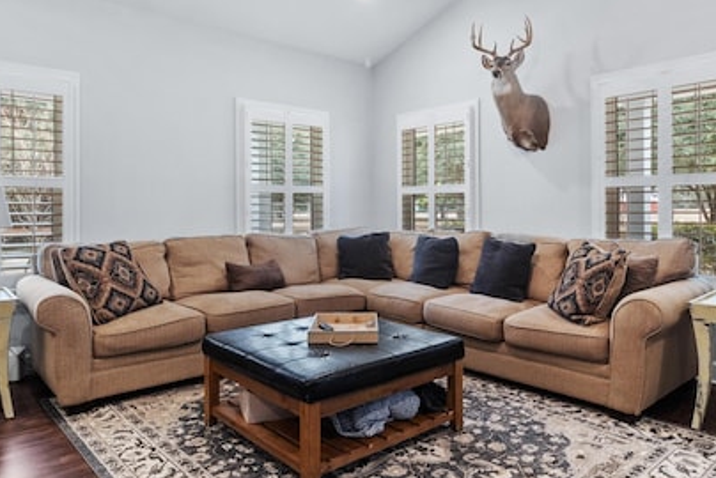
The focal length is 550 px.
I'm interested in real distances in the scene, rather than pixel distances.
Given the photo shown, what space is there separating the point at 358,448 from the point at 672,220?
8.92 ft

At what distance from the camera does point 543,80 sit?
4273mm

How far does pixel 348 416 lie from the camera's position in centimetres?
250

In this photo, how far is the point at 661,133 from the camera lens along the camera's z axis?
12.0 feet

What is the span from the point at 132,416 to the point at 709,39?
4167mm

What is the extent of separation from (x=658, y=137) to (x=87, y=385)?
3925 mm

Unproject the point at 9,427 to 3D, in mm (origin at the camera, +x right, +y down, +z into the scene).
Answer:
(-1821, 985, 2969)

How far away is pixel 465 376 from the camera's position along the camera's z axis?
3.70m

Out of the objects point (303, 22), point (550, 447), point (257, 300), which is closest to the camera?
point (550, 447)

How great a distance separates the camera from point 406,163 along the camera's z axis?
17.9 ft

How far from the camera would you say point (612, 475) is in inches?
91.7

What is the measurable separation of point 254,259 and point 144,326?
139 centimetres

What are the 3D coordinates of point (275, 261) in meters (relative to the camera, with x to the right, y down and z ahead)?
(-0.67, 0.18, 4.55)

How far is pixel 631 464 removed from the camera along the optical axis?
2.42m

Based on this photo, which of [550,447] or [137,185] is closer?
[550,447]

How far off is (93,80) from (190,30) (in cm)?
92

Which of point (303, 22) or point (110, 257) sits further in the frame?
point (303, 22)

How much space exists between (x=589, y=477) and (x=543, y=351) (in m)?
0.90

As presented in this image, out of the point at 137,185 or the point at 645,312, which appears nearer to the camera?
the point at 645,312

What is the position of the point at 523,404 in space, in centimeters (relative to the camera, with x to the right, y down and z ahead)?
(95, 95, 313)

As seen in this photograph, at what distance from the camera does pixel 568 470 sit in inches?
93.8

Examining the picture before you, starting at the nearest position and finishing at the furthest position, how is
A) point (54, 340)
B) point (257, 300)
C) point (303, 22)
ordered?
point (54, 340) → point (257, 300) → point (303, 22)

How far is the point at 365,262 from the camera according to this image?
4.80 m
